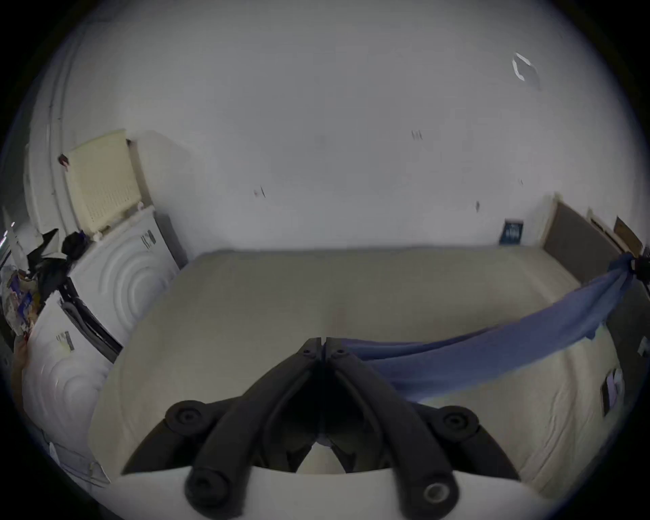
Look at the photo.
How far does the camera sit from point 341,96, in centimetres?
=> 51.1cm
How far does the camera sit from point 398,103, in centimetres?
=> 49.7cm
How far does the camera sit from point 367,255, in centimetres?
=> 75.5cm
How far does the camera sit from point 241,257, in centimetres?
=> 83.4cm
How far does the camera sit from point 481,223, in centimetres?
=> 70.4cm
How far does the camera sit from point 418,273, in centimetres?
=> 63.2cm
